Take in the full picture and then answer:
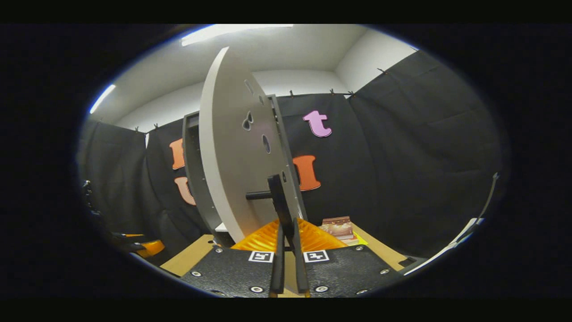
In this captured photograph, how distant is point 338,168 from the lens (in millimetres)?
1045

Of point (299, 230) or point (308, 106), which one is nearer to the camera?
point (299, 230)

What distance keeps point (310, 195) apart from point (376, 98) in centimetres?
102.7

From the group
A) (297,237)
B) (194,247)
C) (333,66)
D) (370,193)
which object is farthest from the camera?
(333,66)

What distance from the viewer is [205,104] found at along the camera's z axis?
0.323ft

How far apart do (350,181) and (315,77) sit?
165.7 cm

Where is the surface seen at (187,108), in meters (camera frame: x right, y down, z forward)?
(-1.168, -0.753, 1.246)

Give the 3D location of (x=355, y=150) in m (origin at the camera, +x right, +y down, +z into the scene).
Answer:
(0.551, -0.133, 1.053)

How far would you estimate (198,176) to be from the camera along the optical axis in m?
0.54

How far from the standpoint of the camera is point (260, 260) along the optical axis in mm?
60

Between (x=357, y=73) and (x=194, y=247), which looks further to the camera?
(x=357, y=73)

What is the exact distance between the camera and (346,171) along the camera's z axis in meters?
1.04

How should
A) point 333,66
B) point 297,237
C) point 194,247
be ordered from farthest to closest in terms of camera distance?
point 333,66 → point 194,247 → point 297,237

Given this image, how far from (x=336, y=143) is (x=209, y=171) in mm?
1080

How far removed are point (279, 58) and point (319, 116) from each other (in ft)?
4.07

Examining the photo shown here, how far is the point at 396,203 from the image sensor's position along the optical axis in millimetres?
851

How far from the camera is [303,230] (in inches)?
4.29

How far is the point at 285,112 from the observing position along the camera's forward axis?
1.07 meters

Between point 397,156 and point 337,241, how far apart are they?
1.08 meters

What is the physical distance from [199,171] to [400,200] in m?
1.33

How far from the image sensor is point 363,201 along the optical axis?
40.19 inches

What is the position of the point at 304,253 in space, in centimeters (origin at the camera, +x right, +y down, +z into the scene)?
(1.0, 5.8, 6.6)

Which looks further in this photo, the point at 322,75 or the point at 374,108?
the point at 322,75
